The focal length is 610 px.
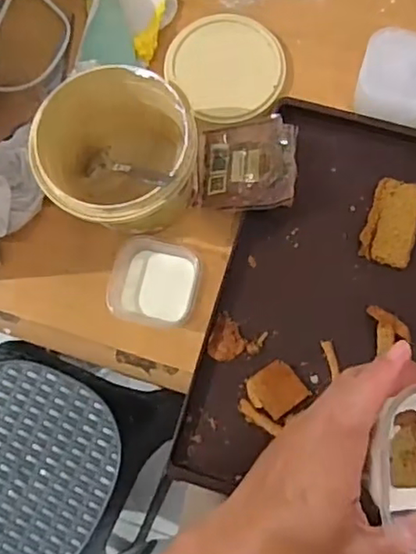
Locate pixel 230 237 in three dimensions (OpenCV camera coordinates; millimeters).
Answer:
(23, -40, 580)

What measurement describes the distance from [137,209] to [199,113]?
0.170 meters

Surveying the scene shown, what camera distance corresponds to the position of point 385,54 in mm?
552

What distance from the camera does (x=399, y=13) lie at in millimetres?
623

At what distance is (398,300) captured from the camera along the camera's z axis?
0.565 m

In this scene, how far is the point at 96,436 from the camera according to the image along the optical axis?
0.853 m

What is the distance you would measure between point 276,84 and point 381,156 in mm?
129

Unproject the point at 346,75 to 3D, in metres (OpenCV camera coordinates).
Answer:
(0.148, -0.216, 0.624)

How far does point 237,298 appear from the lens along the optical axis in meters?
0.579

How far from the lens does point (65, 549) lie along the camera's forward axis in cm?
82.6

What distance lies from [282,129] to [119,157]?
16.0cm

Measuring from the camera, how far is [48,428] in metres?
0.861

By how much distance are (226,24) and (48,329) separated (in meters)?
0.361

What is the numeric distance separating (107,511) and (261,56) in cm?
60.7

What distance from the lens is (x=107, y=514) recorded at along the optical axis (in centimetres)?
84.1

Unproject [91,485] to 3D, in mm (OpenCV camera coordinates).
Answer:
(-150, 270, 841)

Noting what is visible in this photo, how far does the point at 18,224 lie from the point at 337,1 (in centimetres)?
40.8

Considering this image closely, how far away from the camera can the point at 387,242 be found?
55.9 cm
